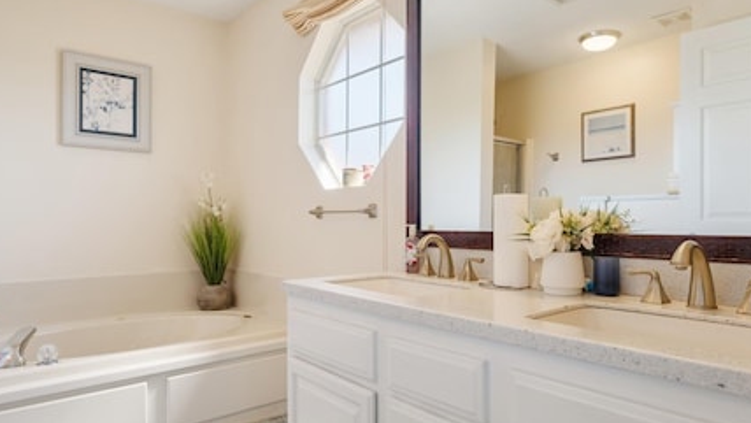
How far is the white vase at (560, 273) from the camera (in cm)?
141.8
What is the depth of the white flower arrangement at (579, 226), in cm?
143.2
